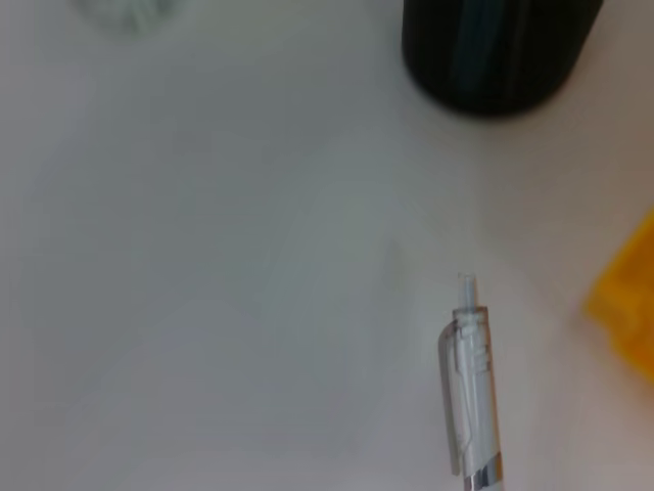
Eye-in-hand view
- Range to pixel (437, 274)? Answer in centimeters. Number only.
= 27.3
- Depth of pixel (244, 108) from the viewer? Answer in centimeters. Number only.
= 31.4
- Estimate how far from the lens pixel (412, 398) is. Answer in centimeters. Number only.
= 25.6
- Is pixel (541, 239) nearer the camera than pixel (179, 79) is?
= Yes.
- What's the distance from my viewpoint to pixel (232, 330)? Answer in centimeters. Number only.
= 27.3
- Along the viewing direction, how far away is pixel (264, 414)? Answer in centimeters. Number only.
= 25.9
